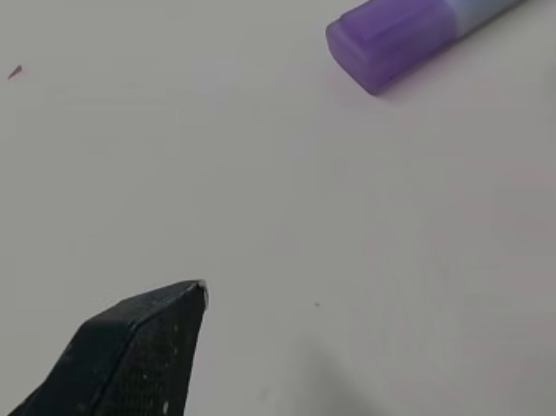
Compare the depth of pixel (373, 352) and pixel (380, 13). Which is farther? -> pixel (380, 13)
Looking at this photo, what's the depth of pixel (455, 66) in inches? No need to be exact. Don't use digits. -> eight inches
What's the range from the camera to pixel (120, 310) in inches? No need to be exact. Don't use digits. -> three inches
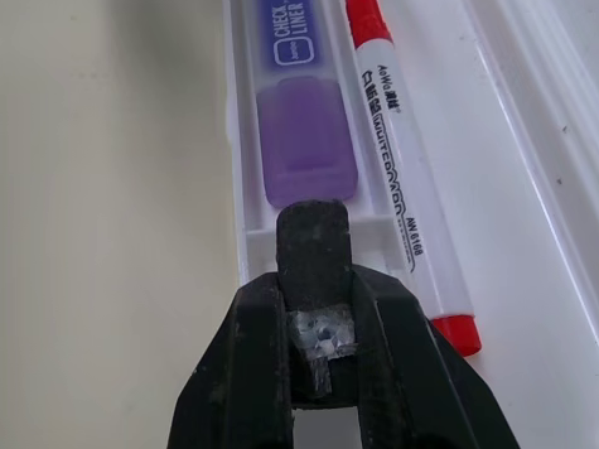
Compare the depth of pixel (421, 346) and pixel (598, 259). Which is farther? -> pixel (598, 259)
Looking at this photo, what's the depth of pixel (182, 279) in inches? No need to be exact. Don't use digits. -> five inches
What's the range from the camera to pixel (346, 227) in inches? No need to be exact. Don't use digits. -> four inches
